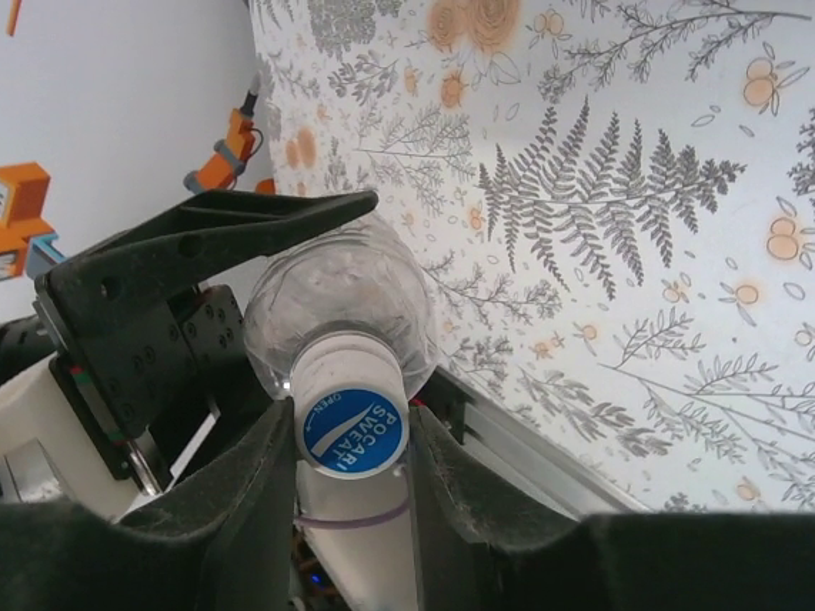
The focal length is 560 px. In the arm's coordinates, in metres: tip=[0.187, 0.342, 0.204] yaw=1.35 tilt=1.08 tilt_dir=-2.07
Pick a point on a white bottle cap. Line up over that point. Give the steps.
White bottle cap: at (347, 377)
Where the gripper would land: (768, 256)
Error right in the image ≈ 0.002 m
Error up in the image ≈ 0.015 m, after correcting for the viewing angle (in raw pixels, the point is below the landing spot)
Image right, in the arm's axes = (cos(yaw), sin(yaw)) = (cos(1.35), sin(1.35)) = (0.219, 0.976)
Image up, in the arm's axes = (-sin(yaw), cos(yaw)) = (-0.976, 0.219)
Move = error right · image right + error up · image up = 0.002 · (0.219, 0.976) + 0.015 · (-0.976, 0.219) = (-0.014, 0.005) m
New position = tip + move = (0.187, 0.342) + (-0.014, 0.005) = (0.173, 0.347) m
Length of the move = √((-0.014)² + 0.005²) = 0.015 m
Already lined up (within 0.02 m)? 0.015 < 0.02, so yes
